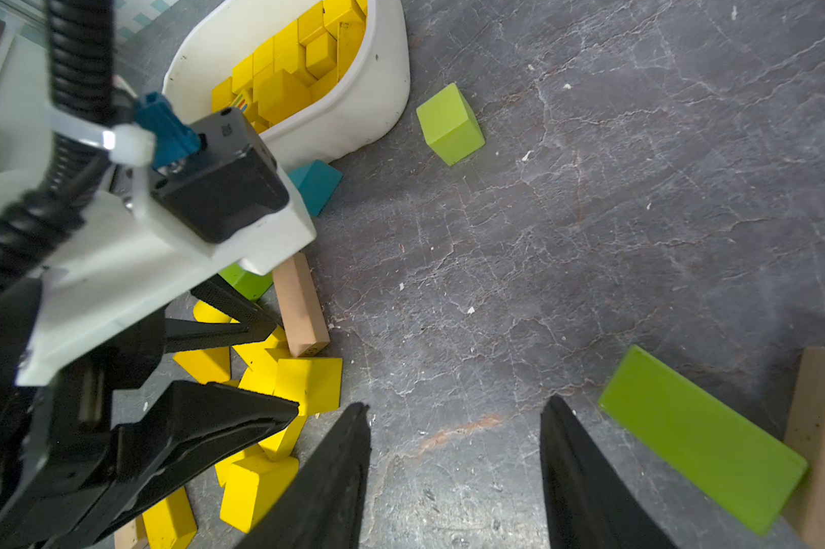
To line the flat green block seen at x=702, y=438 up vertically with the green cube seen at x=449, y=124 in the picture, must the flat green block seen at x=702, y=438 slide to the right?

no

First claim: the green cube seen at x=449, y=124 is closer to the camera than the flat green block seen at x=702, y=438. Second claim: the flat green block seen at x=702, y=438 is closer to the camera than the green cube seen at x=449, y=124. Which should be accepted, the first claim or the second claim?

the second claim

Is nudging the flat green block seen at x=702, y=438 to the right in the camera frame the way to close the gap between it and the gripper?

no

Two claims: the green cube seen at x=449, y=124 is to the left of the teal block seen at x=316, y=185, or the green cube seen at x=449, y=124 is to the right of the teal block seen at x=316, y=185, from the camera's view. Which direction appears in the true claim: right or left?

right

